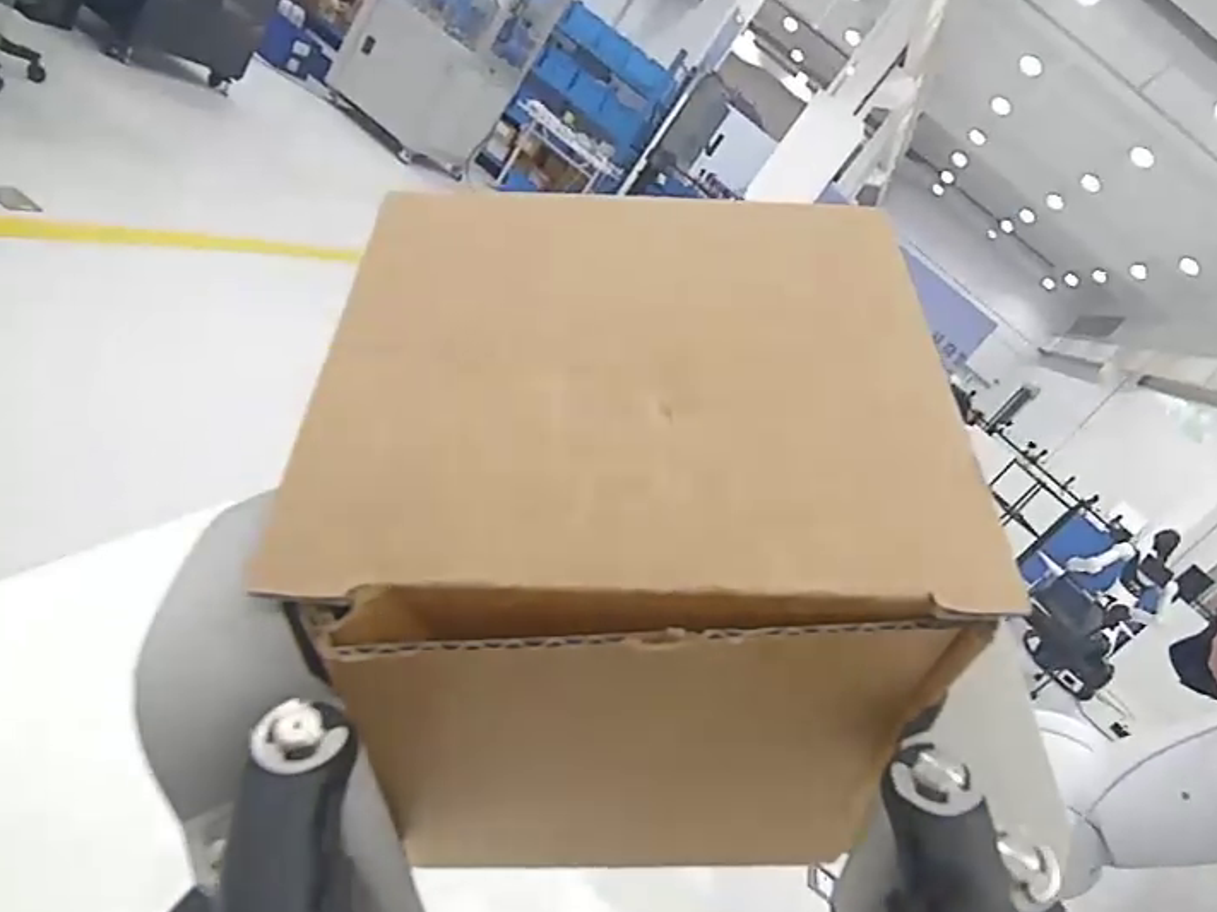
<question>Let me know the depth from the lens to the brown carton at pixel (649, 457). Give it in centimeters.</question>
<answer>The brown carton at pixel (649, 457) sits about 10.0 centimeters away.</answer>
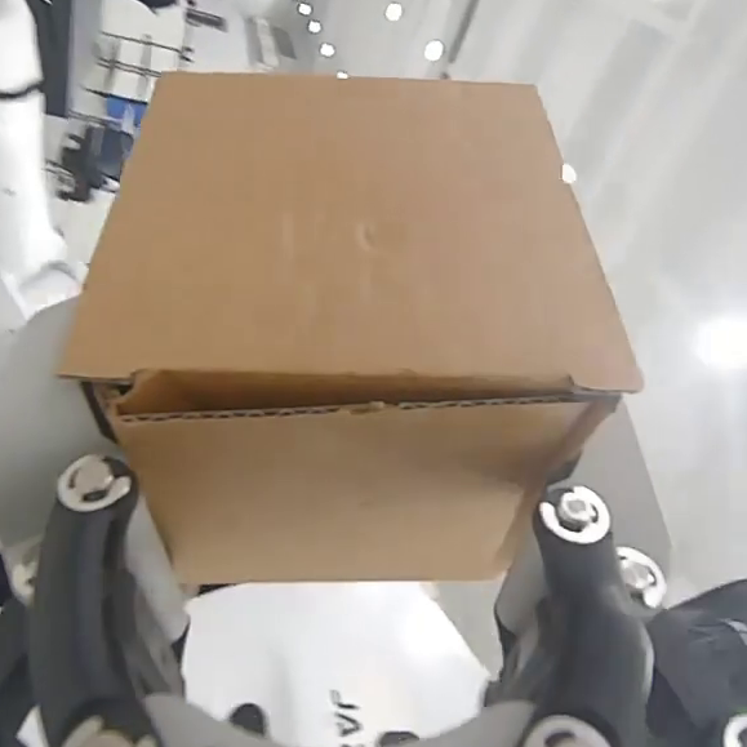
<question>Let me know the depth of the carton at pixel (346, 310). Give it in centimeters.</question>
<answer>The carton at pixel (346, 310) sits about 9.5 centimeters away.</answer>
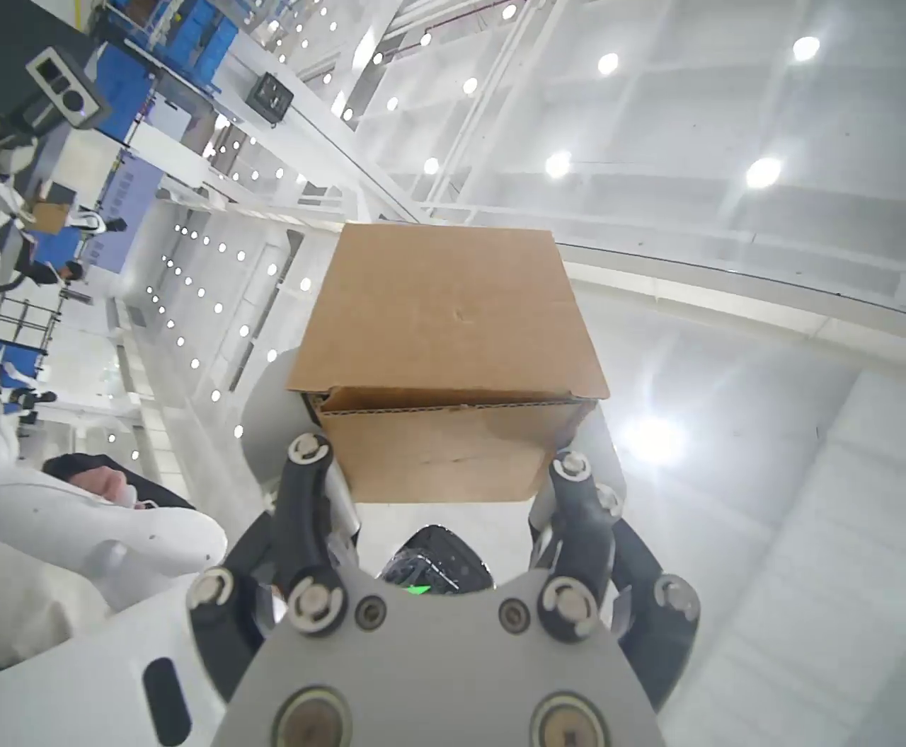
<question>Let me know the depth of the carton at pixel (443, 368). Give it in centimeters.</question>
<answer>The carton at pixel (443, 368) sits about 9.1 centimeters away.</answer>
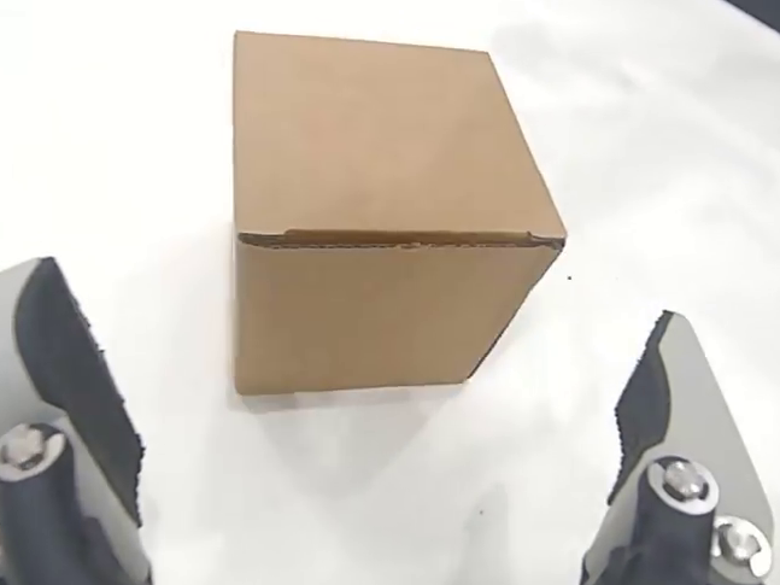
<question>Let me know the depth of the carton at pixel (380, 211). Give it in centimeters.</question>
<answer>The carton at pixel (380, 211) sits about 14.0 centimeters away.</answer>
